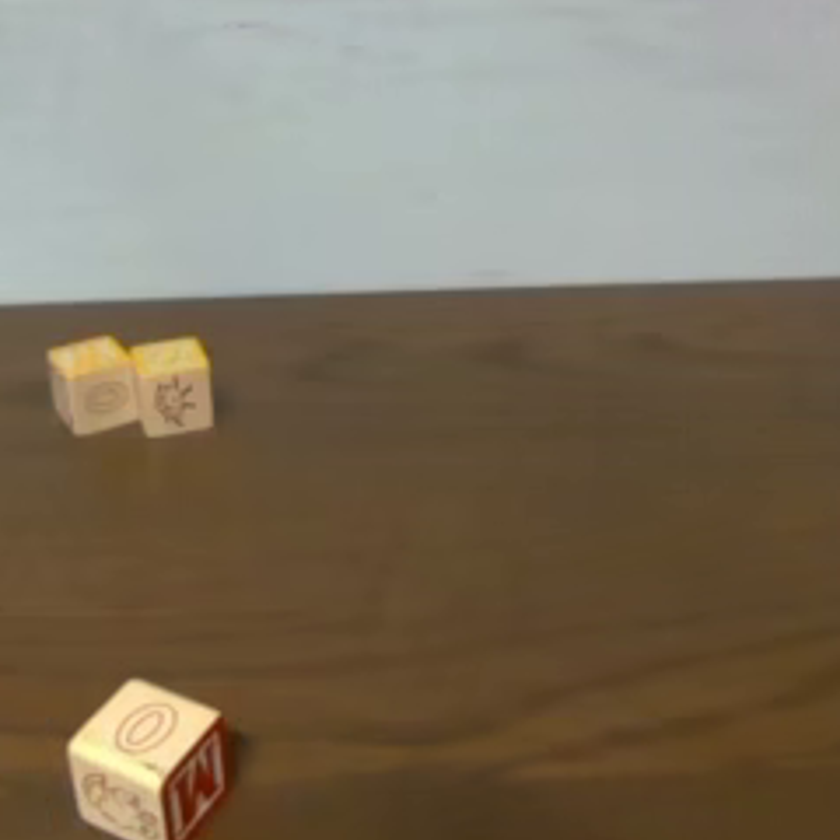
Suppose another picture is butted against this photo's left edge. Is the block at x=152, y=750 nearer that shared border than the opposite edge?
[A] no
[B] yes
B
Panning which way, right or left, would be a mistake if you want the block at x=152, y=750 centred in the shot?
[A] left
[B] right
B
